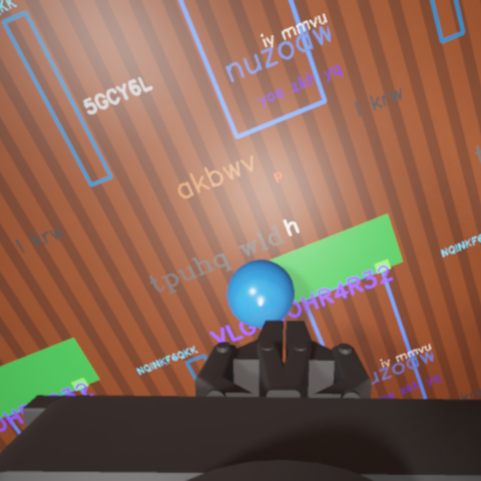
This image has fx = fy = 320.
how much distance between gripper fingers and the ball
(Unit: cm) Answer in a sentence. The ball is located 5.1 centimeters from the end effector's fingertips.
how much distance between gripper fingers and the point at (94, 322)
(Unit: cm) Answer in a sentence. The point at (94, 322) is located 16.2 centimeters from the end effector's fingertips.
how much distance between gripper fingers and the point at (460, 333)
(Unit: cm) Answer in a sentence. The point at (460, 333) is located 17.3 centimeters from the end effector's fingertips.
